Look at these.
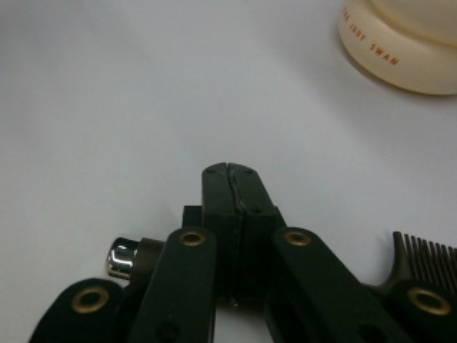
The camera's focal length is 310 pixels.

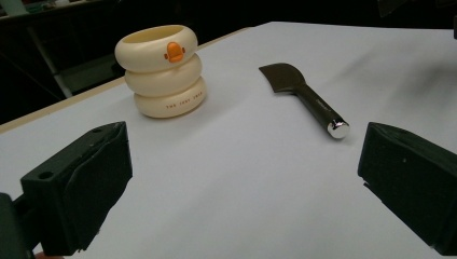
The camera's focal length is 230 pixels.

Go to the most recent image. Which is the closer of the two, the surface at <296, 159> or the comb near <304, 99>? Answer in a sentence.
The surface at <296, 159> sits closer.
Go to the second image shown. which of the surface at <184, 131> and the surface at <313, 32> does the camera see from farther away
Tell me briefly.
Looks like the surface at <313, 32>.
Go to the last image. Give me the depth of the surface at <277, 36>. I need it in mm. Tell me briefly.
About 569 mm.
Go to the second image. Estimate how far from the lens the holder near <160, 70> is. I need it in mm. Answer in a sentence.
I'd estimate 275 mm.
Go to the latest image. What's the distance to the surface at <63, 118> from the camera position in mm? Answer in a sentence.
I'd estimate 354 mm.
